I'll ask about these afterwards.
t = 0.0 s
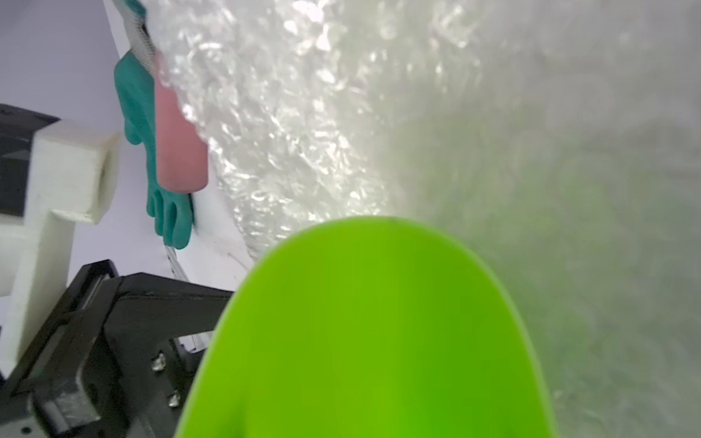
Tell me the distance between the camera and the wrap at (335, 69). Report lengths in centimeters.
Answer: 10 centimeters
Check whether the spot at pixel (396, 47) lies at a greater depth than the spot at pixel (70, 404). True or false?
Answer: false
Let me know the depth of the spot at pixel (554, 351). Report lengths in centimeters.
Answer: 9 centimeters
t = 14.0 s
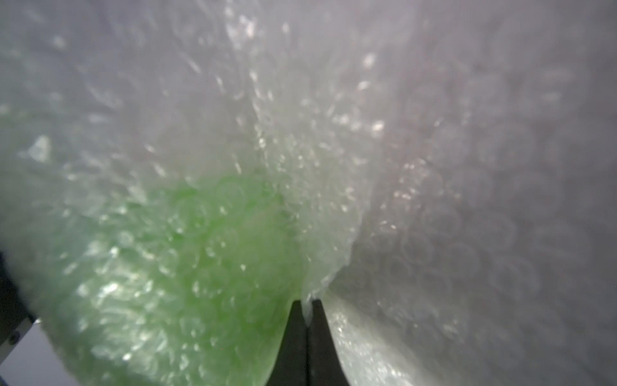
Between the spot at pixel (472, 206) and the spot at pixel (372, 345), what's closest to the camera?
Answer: the spot at pixel (472, 206)
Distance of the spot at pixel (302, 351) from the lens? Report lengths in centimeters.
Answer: 7 centimeters
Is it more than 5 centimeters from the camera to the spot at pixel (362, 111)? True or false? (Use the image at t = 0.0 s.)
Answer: true
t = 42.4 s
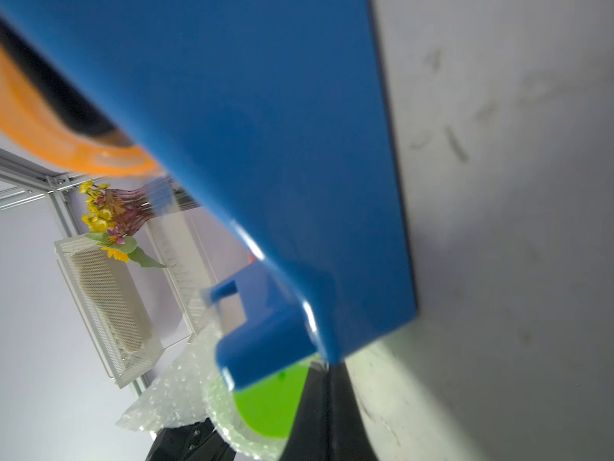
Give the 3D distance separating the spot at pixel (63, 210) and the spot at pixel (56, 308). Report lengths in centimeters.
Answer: 24 centimeters
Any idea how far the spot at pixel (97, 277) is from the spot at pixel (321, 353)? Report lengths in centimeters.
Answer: 73 centimeters
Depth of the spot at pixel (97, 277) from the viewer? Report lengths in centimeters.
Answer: 62 centimeters
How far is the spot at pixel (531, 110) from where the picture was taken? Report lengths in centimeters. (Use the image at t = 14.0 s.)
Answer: 4 centimeters
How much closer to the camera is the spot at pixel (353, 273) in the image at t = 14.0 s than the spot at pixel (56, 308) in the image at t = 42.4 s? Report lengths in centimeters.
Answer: 63 centimeters
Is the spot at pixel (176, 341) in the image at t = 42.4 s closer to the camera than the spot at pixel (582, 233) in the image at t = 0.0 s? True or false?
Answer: false
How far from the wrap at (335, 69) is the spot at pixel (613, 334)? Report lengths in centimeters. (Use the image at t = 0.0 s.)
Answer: 9 centimeters
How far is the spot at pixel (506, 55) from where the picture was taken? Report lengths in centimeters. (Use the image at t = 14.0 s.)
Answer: 5 centimeters
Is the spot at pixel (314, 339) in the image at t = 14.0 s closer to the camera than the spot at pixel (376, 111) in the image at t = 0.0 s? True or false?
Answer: true
